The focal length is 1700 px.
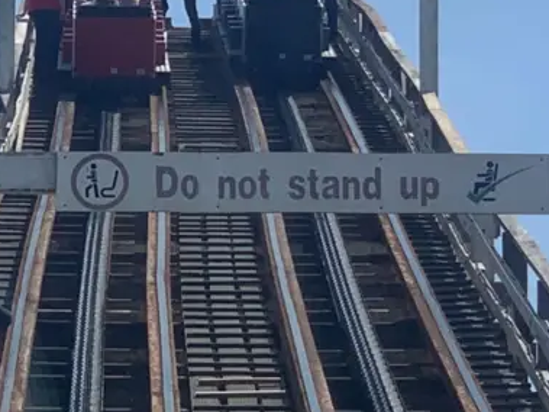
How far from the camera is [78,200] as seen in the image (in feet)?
31.5

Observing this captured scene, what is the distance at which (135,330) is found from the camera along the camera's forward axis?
1466 cm

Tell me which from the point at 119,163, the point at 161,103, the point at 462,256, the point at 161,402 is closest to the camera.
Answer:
the point at 119,163

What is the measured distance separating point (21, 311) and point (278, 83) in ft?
30.6

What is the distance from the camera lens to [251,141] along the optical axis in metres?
19.9

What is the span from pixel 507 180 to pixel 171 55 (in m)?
15.7

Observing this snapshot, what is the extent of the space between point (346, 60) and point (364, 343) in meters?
11.3

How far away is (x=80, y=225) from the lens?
56.3ft

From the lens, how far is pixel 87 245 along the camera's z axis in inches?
644

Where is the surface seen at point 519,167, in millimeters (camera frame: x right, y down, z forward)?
(1427, -224, 9967)

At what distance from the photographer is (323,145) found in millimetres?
19926

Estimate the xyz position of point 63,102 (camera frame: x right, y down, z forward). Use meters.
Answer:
(-2.72, -1.33, 21.86)

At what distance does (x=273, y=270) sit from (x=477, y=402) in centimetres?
325

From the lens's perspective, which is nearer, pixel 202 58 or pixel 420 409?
pixel 420 409

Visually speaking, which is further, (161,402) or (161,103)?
(161,103)

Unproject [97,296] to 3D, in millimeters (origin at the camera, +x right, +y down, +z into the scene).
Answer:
(-1560, 799, 15049)

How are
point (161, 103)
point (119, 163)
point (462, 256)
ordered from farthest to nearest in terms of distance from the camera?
point (161, 103) → point (462, 256) → point (119, 163)

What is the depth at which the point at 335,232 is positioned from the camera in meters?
16.8

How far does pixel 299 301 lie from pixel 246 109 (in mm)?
6651

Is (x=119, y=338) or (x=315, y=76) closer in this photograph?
(x=119, y=338)

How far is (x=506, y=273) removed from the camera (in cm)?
1421

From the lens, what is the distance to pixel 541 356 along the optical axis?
13322mm

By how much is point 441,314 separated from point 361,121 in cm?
695
